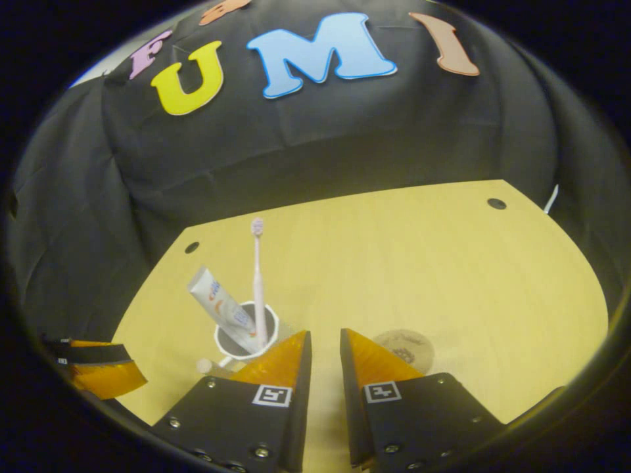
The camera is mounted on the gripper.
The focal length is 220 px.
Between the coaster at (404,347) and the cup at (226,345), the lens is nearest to the cup.
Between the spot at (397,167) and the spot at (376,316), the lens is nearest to the spot at (376,316).
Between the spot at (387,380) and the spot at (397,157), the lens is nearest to the spot at (387,380).
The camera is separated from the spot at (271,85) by 41.2 cm.
